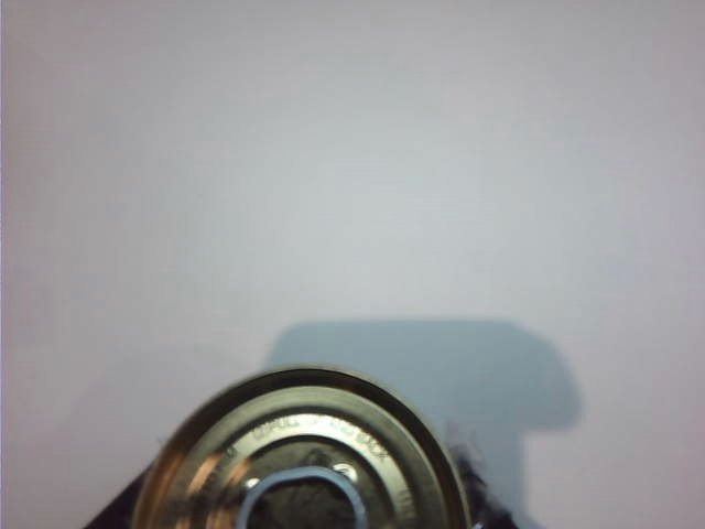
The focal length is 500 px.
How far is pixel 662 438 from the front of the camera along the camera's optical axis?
0.125 m

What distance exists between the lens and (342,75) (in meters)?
0.178

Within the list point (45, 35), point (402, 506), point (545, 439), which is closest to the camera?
point (402, 506)

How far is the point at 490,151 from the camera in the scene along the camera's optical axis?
160 millimetres

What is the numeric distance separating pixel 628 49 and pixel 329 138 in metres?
0.104

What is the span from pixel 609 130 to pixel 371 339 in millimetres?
99

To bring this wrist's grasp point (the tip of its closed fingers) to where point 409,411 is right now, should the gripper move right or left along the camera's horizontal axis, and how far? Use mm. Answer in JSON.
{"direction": "right", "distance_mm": 18}

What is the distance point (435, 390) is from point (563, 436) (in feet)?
0.110

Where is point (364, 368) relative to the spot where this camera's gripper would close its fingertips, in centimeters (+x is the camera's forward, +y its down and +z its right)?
(4.4, -0.8, 1.0)

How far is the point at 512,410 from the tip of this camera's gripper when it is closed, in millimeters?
61

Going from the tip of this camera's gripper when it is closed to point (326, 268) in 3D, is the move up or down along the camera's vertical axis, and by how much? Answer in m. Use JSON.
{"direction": "up", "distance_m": 0.036}

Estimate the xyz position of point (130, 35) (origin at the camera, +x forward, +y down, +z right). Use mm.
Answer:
(197, -89, -89)

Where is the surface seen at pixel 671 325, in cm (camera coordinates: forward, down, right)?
(13.5, 1.7, 8.4)

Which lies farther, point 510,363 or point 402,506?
point 510,363

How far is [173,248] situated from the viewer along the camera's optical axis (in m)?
0.161

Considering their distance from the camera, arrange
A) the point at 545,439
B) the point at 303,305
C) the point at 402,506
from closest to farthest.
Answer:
the point at 402,506, the point at 545,439, the point at 303,305

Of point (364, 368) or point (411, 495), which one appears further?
point (364, 368)

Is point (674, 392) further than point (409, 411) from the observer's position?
Yes

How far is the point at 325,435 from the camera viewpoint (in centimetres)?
8.7

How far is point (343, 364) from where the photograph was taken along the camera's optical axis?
0.141 meters

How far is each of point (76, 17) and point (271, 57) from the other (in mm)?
89

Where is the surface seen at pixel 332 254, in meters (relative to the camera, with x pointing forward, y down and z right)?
(0.153, -0.003, -0.008)

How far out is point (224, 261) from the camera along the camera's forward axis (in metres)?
0.157

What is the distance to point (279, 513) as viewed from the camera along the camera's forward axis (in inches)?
3.23

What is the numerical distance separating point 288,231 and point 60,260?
75 mm

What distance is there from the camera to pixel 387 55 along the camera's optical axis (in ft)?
0.585

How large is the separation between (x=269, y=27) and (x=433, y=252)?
0.361 feet
